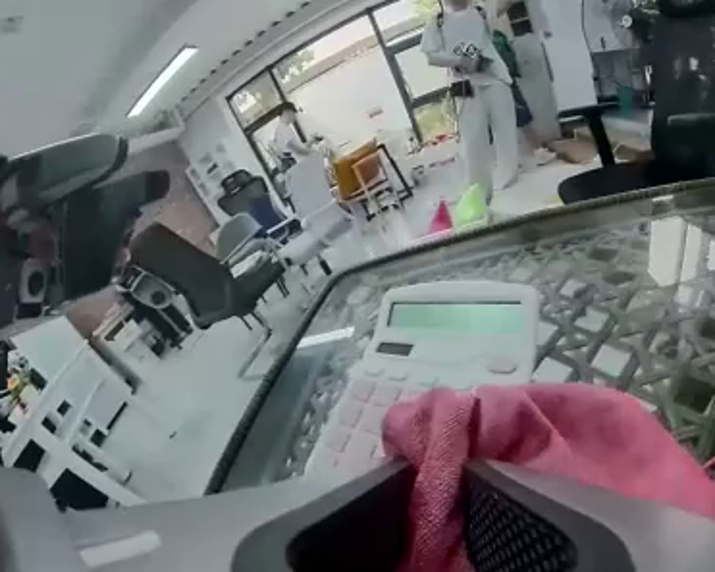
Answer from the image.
[request] Compare the cloth at pixel <446, 499> with the calculator at pixel <436, 343>: which one is closer to the camera?
[reply] the cloth
[request] Is the spot at <658, 280> less than 9.7 cm from the camera?
[reply] no
[request] Please report the distance between the lens and the spot at <617, 262>.
[reply] 19.2 cm
[request] Who's closer to the camera, the spot at <417, 339> or the spot at <548, 108>?
[reply] the spot at <417, 339>
[request] More than 22 cm between the camera and the spot at <604, 366>?
[reply] no
